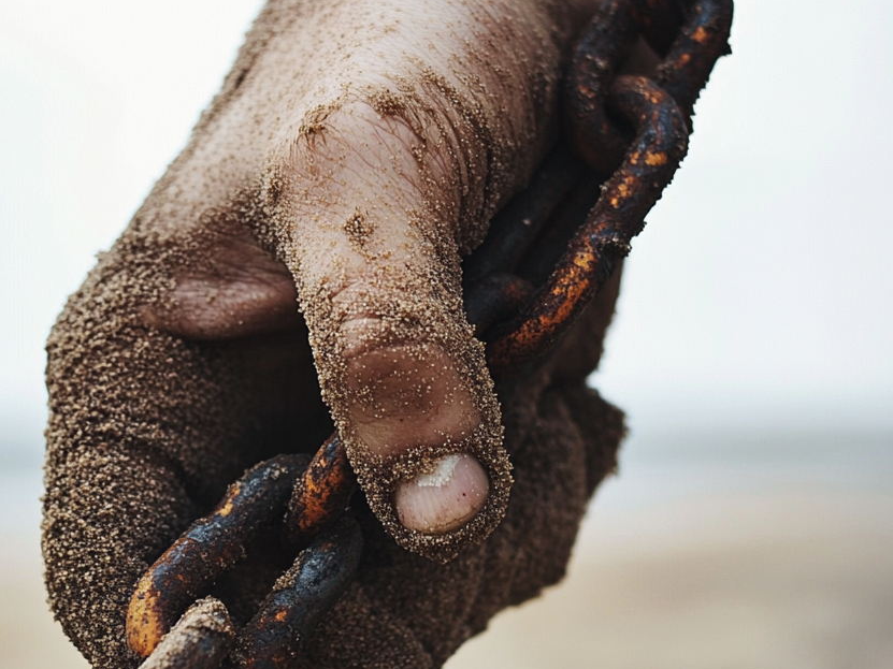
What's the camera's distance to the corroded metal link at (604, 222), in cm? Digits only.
26.1
